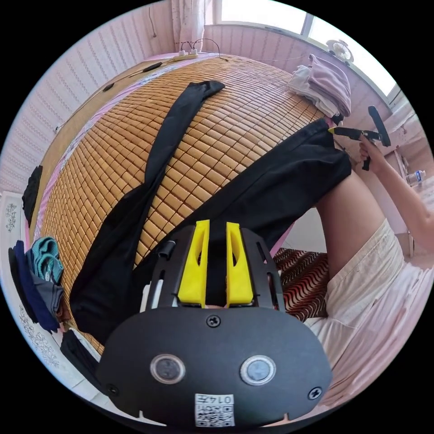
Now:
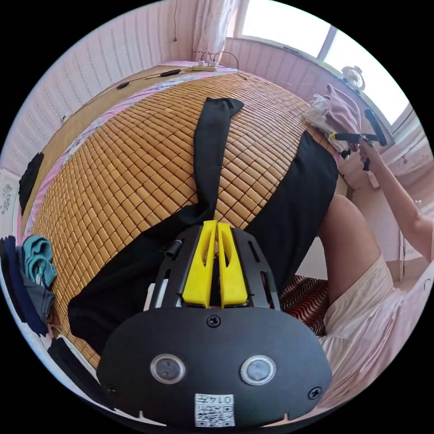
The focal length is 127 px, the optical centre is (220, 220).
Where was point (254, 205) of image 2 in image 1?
[230, 171]
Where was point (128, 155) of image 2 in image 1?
[114, 147]
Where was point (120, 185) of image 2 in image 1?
[109, 174]
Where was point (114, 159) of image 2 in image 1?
[103, 154]
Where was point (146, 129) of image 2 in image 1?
[129, 122]
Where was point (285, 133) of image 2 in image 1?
[266, 102]
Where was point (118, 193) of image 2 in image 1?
[107, 181]
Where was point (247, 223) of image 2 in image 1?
[222, 189]
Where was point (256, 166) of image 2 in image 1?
[232, 135]
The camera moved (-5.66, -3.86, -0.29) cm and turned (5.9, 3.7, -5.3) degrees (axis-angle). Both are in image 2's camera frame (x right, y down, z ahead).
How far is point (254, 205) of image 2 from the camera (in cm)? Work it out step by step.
Same point in image 1: (230, 171)
Lens distortion: small
Corrected for the turn = (230, 171) rotated by (-5.9, -3.7, 5.3) degrees = (225, 186)
Parallax in x = 225 − 254 = -29 px
Pixels from centre = 225 − 220 = 5 px
Depth = (focal length × move right − pixels from centre × move ahead) / parallax = (127 × (-5.66) − 5 × (-0.29)) / (-29) = (-718.82 − (-1.45)) / (-29) = -717.37 / (-29) = 24.7 cm
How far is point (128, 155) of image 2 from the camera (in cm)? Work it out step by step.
Same point in image 1: (114, 147)
Lens distortion: too large to triangulate
Depth ≈ 25.8 cm
